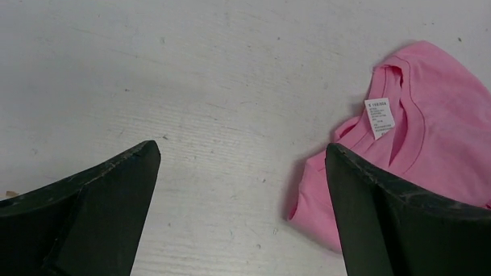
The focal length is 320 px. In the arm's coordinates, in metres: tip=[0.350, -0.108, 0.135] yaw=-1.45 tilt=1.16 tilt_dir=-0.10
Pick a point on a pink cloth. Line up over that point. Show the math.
Pink cloth: at (450, 144)
Spot straight below the gripper: (180, 164)
Offset right in the image ≈ 0.291 m
Offset up in the image ≈ 0.028 m
Image right, in the arm's axes = (cos(yaw), sin(yaw)) = (cos(-1.45), sin(-1.45)) = (0.121, -0.993)
Image up, in the arm's axes = (-sin(yaw), cos(yaw)) = (0.993, 0.121)
Move = offset right · image right + offset up · image up = 0.291 · (0.121, -0.993) + 0.028 · (0.993, 0.121) = (0.063, -0.286) m
Target = tip + move = (0.350, -0.108) + (0.063, -0.286) = (0.413, -0.394) m
Distance to move = √(0.063² + (-0.286)²) = 0.293 m
Lined up already (within 0.02 m)? 0.293 ≥ 0.02, so no
